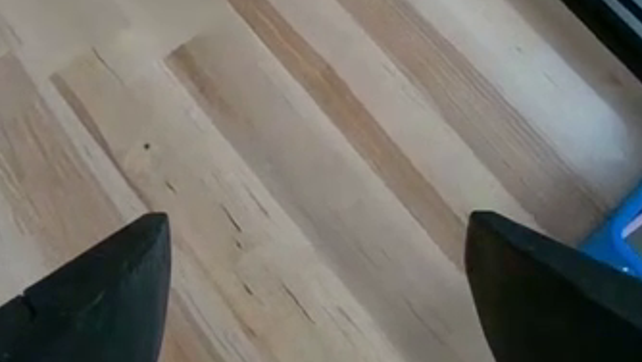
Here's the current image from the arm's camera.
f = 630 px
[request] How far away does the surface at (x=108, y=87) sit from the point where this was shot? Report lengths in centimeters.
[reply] 27.4 cm
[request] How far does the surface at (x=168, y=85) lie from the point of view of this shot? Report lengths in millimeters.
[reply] 279 mm
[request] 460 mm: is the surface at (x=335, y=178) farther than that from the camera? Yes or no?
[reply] no
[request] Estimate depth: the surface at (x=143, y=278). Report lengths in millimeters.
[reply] 87 mm
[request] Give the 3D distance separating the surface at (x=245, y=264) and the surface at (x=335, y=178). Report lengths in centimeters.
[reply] 5.6 cm
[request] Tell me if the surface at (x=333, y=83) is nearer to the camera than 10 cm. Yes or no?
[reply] no
